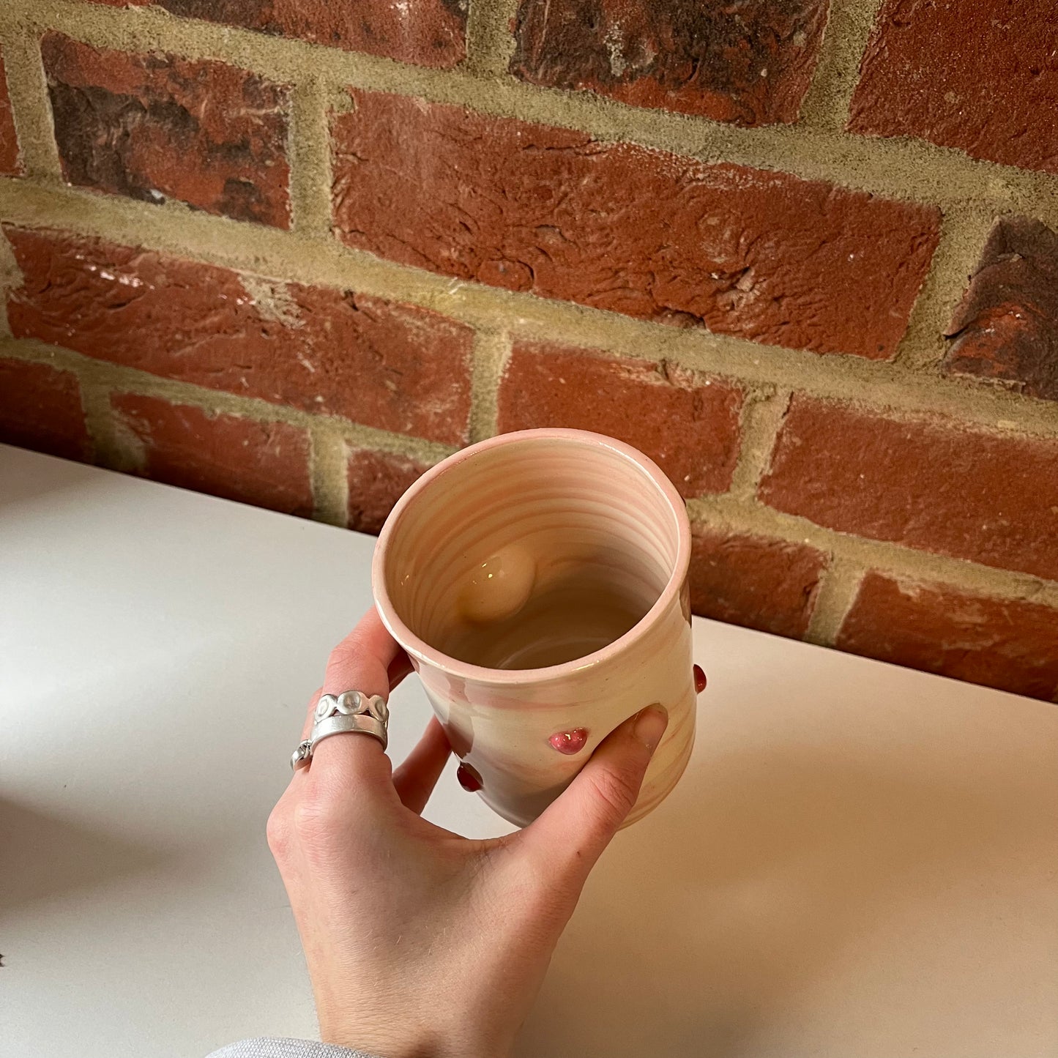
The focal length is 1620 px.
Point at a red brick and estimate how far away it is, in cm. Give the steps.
Position in the image: (630, 228)
Edge pixels: (337, 164), (917, 287)
Size in pixels = √((917 − 337)² + (287 − 164)²) = 593 px
Real size ≈ 17.9 cm
Depth = focal length × real size / size in pixels = 1620 × 17.9 / 593 = 48.9 cm
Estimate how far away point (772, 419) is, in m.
0.516
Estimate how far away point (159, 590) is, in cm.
56.3
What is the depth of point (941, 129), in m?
0.445
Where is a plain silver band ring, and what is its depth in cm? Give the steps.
Position in the image: (348, 725)
Edge pixels: (312, 730), (385, 725)
Size in pixels = √((385 − 312)² + (730 − 725)²) = 73 px
Real size ≈ 2.0 cm
Depth = focal length × real size / size in pixels = 1620 × 2.0 / 73 = 44.4 cm
